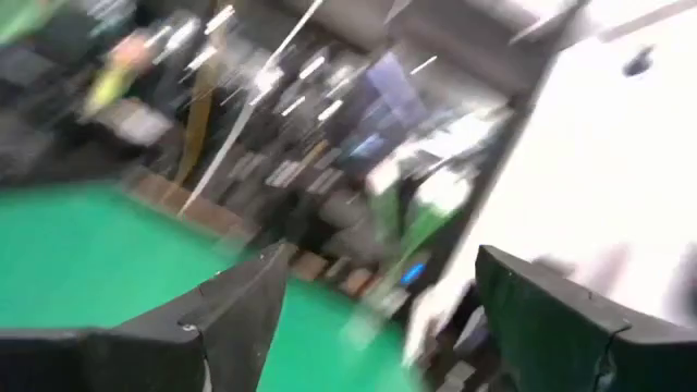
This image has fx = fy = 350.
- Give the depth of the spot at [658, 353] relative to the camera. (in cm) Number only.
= 5.1
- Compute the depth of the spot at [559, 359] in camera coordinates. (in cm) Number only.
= 7.2
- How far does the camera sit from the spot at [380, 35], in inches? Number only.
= 128.7
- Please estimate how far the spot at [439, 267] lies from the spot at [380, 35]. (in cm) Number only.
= 299.8
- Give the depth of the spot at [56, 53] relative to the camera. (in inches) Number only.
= 78.9
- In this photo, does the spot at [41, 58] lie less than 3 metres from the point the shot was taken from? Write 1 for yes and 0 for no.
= 1
